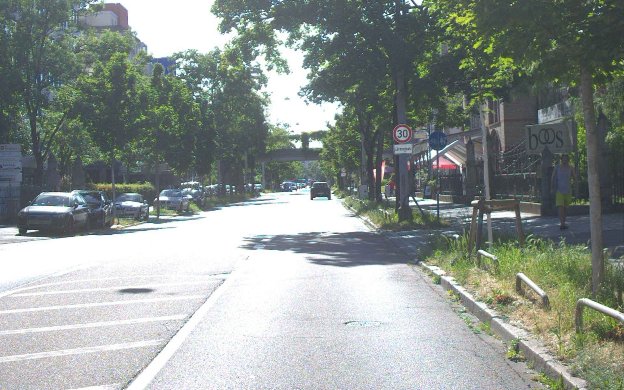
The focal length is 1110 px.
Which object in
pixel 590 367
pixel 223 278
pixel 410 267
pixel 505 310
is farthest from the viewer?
pixel 410 267

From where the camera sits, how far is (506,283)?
13224 millimetres

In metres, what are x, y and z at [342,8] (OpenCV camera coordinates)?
(0.95, -5.25, 32.28)

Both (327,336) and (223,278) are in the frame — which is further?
(223,278)

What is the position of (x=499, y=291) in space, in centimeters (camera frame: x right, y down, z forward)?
(213, 112, 1250)

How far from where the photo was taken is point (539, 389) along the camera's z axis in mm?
7858

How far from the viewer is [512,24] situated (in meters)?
10.1

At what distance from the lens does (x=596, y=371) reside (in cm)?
765

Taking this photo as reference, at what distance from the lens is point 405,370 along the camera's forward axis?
8603mm

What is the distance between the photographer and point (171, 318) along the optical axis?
11677mm

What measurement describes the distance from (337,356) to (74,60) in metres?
54.4

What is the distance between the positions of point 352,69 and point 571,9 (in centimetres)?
2455

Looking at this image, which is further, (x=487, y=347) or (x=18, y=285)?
(x=18, y=285)

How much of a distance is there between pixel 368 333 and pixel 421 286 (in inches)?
177

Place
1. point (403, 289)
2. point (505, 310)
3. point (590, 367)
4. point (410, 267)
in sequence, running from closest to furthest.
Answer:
point (590, 367), point (505, 310), point (403, 289), point (410, 267)

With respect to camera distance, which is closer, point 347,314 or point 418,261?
point 347,314

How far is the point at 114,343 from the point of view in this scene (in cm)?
999

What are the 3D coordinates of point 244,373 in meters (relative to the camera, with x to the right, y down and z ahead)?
(-0.50, 1.38, 8.47)

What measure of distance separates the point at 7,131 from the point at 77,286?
48.5 m

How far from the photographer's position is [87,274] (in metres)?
17.1

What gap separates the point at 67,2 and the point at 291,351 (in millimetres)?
57609

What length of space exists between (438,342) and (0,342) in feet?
13.0

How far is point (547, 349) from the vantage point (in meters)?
9.03
